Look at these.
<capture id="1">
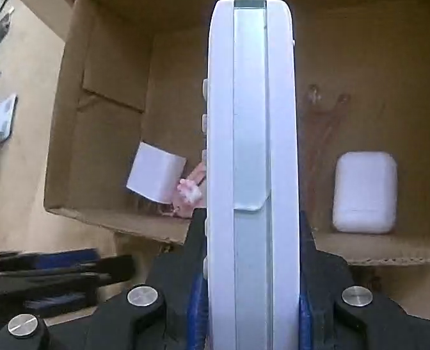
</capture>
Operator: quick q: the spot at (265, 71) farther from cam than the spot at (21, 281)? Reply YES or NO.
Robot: NO.
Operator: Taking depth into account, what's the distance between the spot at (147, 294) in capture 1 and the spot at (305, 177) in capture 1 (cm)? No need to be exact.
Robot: Approximately 21 cm.
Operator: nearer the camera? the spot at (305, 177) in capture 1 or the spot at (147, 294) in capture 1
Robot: The nearer one is the spot at (147, 294) in capture 1.
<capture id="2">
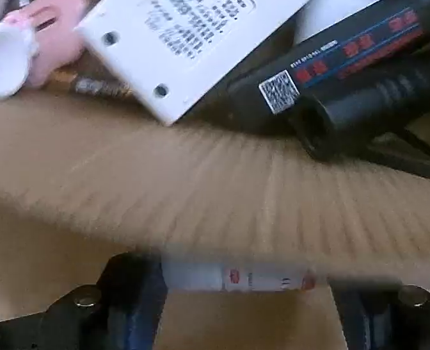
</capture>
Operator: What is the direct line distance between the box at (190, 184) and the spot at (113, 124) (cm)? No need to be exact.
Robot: Straight line: 5 cm.
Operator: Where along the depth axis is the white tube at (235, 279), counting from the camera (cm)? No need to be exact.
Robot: It's roughly 11 cm from the lens.
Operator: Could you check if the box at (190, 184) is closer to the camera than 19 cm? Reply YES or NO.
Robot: YES.
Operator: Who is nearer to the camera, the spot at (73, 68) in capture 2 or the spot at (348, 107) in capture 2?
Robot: The closer one is the spot at (348, 107) in capture 2.
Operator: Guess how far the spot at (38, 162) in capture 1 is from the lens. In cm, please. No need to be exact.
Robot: I'd say 131 cm.
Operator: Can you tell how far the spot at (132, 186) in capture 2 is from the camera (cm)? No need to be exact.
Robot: Depth: 8 cm.
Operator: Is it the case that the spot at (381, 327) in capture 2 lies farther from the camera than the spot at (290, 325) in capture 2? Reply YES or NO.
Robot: NO.
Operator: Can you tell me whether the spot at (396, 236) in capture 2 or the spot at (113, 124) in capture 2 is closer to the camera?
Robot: That would be the spot at (396, 236) in capture 2.
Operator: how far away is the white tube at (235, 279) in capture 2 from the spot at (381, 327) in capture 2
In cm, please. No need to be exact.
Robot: Somewhere around 4 cm.
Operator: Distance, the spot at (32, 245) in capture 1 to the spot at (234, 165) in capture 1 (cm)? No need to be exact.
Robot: Close to 39 cm.
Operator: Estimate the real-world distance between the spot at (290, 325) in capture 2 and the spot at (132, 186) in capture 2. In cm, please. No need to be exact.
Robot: The distance is about 9 cm.
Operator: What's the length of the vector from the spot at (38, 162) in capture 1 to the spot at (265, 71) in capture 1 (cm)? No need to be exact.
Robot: 138 cm
